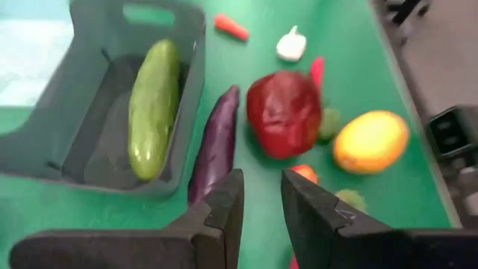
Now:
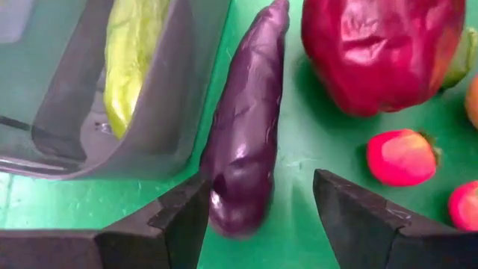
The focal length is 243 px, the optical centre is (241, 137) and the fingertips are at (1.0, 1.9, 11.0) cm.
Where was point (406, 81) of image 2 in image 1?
[294, 143]
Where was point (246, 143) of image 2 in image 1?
[214, 176]
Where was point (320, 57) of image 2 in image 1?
[255, 126]
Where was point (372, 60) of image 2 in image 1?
[278, 132]
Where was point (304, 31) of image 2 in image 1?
[246, 111]
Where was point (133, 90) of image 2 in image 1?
[148, 145]
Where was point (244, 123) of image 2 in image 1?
[214, 165]
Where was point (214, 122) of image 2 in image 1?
[196, 163]
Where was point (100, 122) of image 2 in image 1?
[113, 163]
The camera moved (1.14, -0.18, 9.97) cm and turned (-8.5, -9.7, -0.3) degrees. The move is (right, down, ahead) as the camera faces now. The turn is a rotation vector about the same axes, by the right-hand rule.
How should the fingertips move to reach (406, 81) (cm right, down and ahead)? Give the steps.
In image 1: (294, 143)
Lens distortion: small
Without the rotation = (294, 143) rotated by (8.5, 9.7, 0.3) degrees = (340, 106)
Disparity in x = 340 − 406 = -66 px
Pixels from centre = 340 − 241 = 99 px
Depth = (focal length × move right − pixels from centre × move ahead) / disparity = (243 × 1.14 − 99 × 9.97) / (-66) = (277.02 − 987.03) / (-66) = -710.01 / (-66) = 10.8 cm
Right of the camera ≈ 7.5 cm
Down from the camera ≈ -2.5 cm
From the fingertips = (right, down, depth) − fingertips = (7.5, -2.5, 10.8) − (1.0, 1.9, 11.0) = (6.5, -4.4, -0.2) cm
Between the fingers? no
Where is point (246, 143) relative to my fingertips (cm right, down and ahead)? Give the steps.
In image 1: (214, 176)
Lens distortion: small, but the shift is too small to rely on once the turn is undone
Estimated depth ≈ 11.5 cm
Right of the camera = (x − centre x) × depth / focal length = (246 − 241) × 11.5 / 243 = 0.2 cm
Down from the camera = (y − centre y) × depth / focal length = (143 − 137) × 11.5 / 243 = 0.3 cm
From the fingertips = (right, down, depth) − fingertips = (0.2, 0.3, 11.5) − (1.0, 1.9, 11.0) = (-0.8, -1.6, 0.5) cm
Between the fingers? maybe
